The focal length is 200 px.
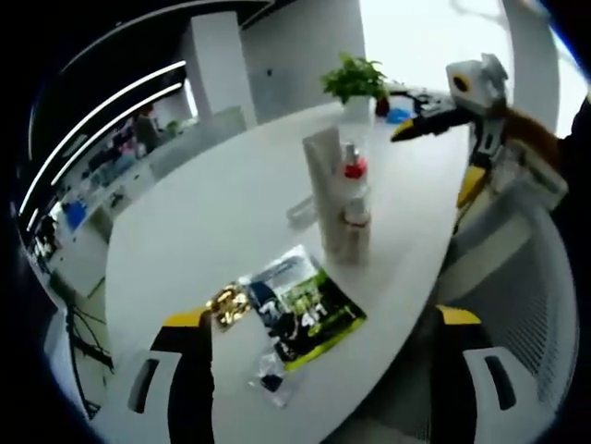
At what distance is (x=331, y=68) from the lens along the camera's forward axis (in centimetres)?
189.1

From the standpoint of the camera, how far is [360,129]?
2.447 feet

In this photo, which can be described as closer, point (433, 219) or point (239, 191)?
point (433, 219)

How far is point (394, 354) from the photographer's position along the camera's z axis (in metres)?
0.177

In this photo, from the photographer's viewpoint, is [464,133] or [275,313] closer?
[275,313]

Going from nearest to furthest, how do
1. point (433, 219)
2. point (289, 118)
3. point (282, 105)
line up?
1. point (433, 219)
2. point (289, 118)
3. point (282, 105)

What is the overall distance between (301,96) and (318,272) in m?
2.908

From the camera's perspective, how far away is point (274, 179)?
0.502 meters

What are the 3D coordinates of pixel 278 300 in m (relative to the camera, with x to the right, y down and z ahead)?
(-0.048, 0.098, 0.252)

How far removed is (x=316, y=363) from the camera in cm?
18.7

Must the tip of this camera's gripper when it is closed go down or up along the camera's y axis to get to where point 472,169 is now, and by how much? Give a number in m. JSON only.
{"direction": "up", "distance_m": 0.111}

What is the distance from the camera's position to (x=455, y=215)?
1.029 ft

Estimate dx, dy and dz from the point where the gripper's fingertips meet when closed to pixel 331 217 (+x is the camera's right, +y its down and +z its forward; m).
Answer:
(0.022, -0.062, 0.100)

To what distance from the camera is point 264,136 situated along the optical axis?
0.865 metres

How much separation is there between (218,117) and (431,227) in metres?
1.903

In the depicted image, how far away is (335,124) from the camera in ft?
2.758

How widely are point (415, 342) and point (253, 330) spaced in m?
0.208

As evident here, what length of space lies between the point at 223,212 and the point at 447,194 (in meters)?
0.520

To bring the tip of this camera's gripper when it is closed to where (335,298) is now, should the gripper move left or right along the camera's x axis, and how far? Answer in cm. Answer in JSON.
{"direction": "right", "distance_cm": 3.1}

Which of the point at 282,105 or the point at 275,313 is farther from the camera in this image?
the point at 282,105

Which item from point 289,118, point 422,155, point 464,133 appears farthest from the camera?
point 289,118

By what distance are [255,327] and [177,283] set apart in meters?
0.193

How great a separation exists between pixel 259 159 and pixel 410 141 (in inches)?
21.65

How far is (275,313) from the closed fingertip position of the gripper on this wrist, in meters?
0.138

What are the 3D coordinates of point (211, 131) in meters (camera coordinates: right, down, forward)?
(-0.948, -0.890, 1.483)

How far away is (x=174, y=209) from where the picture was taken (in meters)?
0.500

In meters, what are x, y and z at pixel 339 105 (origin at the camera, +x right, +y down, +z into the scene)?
(0.190, -0.912, 1.259)
